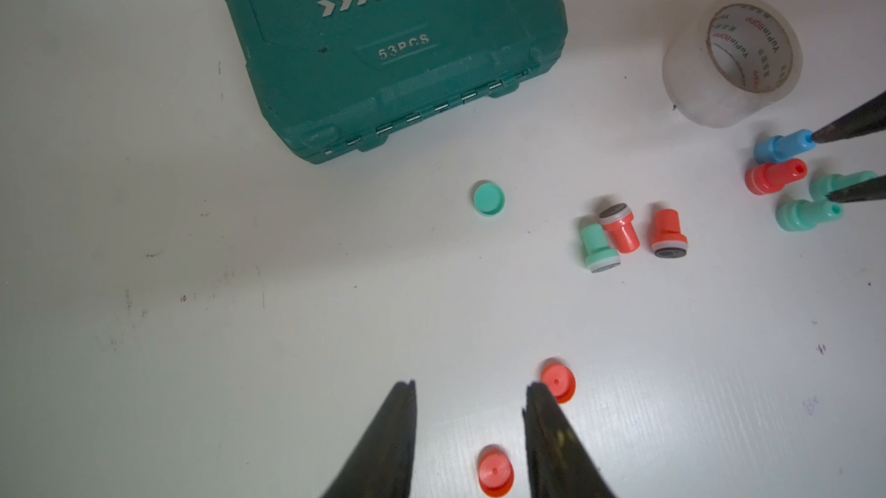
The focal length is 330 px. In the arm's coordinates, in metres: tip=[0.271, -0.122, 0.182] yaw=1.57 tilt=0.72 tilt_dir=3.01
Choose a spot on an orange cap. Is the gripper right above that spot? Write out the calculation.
Orange cap: pixel (556, 375)
Going straight down, the gripper lands at: (445, 337)
Gap right in the image ≈ 0.087 m
Gap up in the image ≈ -0.027 m
Image right, in the arm's axes = (cos(yaw), sin(yaw)) = (cos(1.57), sin(1.57)) = (0.001, 1.000)
Image up, in the arm's axes = (-sin(yaw), cos(yaw)) = (-1.000, 0.001)
Move = gap right · image right + gap up · image up = 0.087 · (0.001, 1.000) + (-0.027) · (-1.000, 0.001) = (0.027, 0.087) m
Goal = tip + move = (0.271, -0.122) + (0.027, 0.087) = (0.298, -0.035) m
Distance to move = √(0.027² + 0.087²) = 0.091 m
Lined up (within 0.02 m)? 0.091 ≥ 0.02, so no
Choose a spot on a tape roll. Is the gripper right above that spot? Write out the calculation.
Tape roll: pixel (734, 57)
Going straight down, the gripper lands at: (445, 337)
Gap right in the image ≈ 0.283 m
Gap up in the image ≈ 0.248 m
Image right, in the arm's axes = (cos(yaw), sin(yaw)) = (cos(1.57), sin(1.57)) = (0.001, 1.000)
Image up, in the arm's axes = (-sin(yaw), cos(yaw)) = (-1.000, 0.001)
Move = gap right · image right + gap up · image up = 0.283 · (0.001, 1.000) + 0.248 · (-1.000, 0.001) = (-0.248, 0.283) m
Goal = tip + move = (0.271, -0.122) + (-0.248, 0.283) = (0.023, 0.161) m
Distance to move = √((-0.248)² + 0.283²) = 0.376 m
Lined up (within 0.02 m)? 0.376 ≥ 0.02, so no
